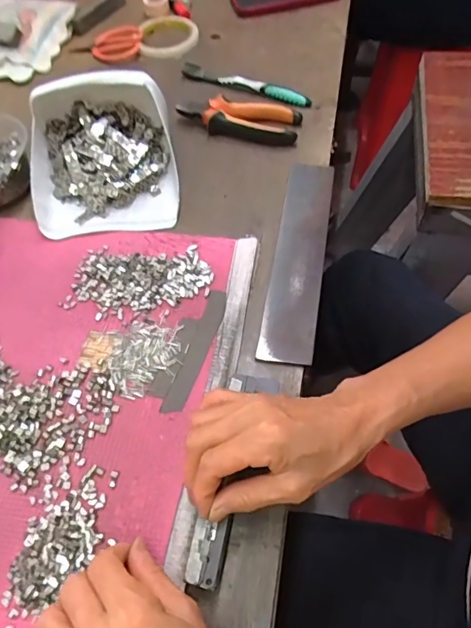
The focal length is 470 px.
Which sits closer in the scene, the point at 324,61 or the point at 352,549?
the point at 352,549

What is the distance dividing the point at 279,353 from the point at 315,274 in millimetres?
98

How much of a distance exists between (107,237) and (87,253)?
2.8cm

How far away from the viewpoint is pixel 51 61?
2.269ft

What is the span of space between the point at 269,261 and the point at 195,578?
283 mm

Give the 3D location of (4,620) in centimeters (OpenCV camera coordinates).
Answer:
(-15.5, 20.6, 31.5)

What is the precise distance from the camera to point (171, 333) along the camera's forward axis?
1.382 feet

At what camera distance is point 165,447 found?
371 millimetres

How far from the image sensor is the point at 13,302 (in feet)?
1.48

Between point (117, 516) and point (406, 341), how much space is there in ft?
1.58

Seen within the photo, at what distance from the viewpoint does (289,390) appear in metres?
0.40

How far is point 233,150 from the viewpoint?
22.20 inches

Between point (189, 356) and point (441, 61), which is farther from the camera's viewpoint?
point (441, 61)

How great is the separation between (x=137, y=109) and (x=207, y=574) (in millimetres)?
494

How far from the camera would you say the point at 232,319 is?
16.83 inches

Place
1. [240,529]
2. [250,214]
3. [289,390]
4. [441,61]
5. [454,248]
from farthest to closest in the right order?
[441,61]
[454,248]
[250,214]
[289,390]
[240,529]

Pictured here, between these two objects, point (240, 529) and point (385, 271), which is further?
point (385, 271)

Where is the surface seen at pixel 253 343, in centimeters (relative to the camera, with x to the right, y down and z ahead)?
(1.6, 2.7, 42.4)

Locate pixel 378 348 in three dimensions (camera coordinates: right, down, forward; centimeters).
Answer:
(20.8, 5.0, 68.1)

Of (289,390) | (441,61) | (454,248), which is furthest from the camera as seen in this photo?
(441,61)

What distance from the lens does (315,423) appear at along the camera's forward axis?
300mm

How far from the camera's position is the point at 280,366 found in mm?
411

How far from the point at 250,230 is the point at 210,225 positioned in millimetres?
45
